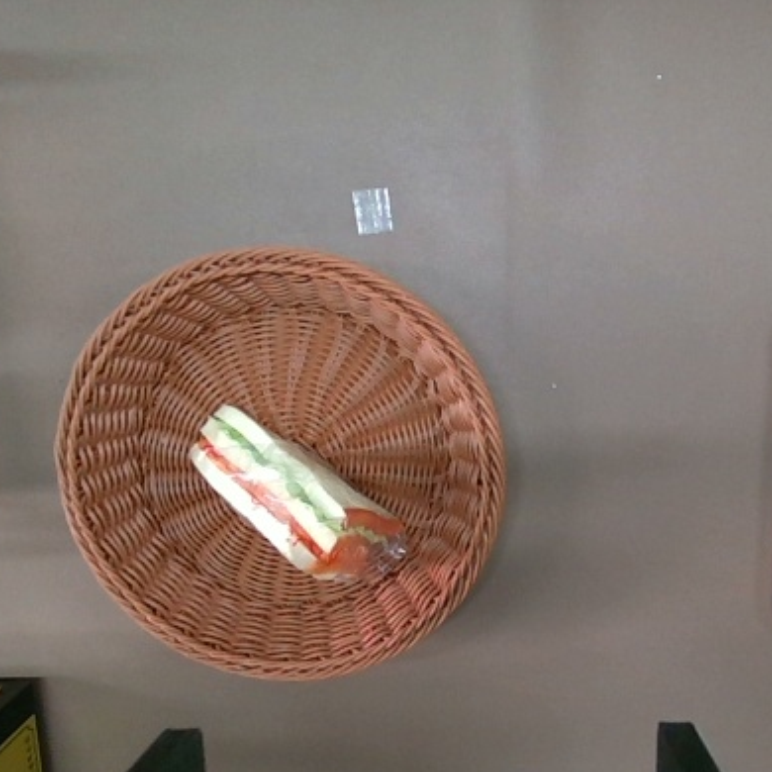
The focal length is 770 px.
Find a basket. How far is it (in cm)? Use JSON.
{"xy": [141, 584], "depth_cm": 53.3}
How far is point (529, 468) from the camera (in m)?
0.568
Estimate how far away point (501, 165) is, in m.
0.530
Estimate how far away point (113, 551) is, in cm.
52.6
